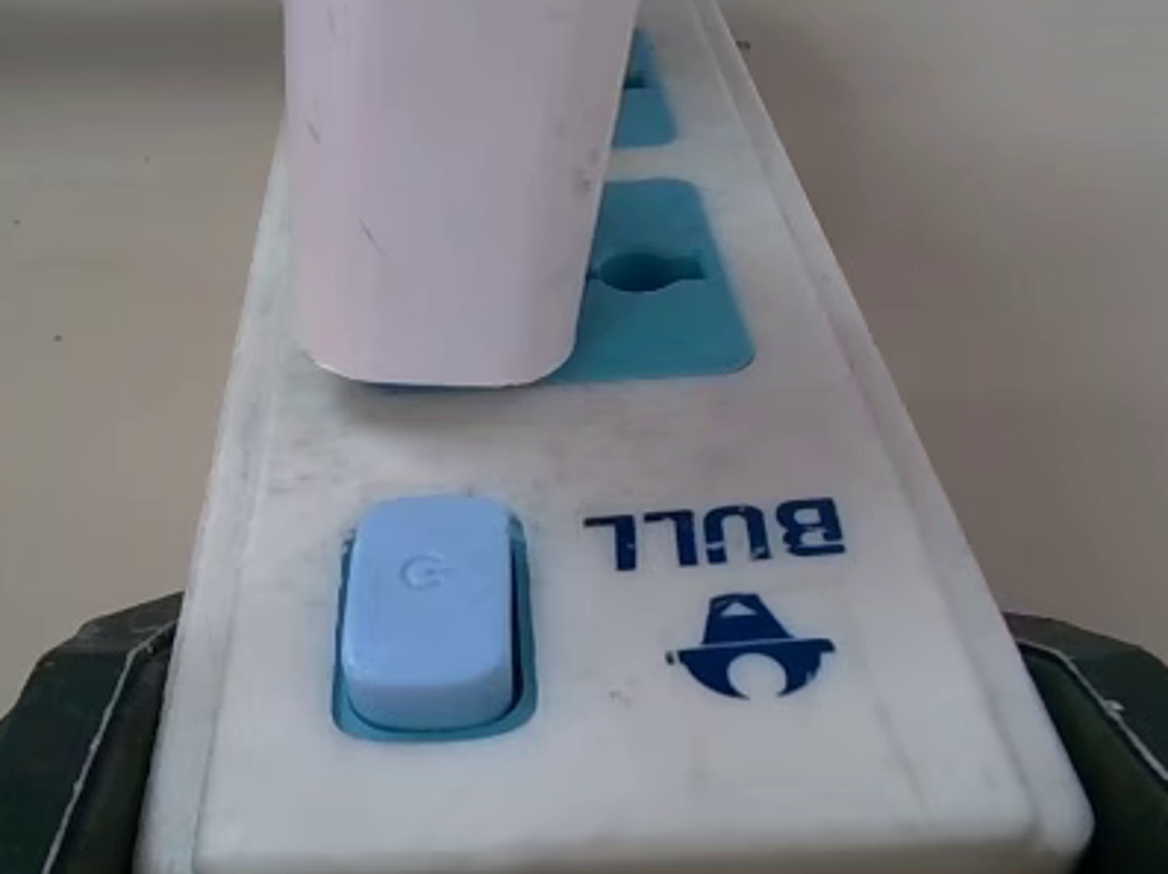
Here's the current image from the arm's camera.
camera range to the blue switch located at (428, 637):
2.9 inches
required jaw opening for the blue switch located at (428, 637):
0.4 inches
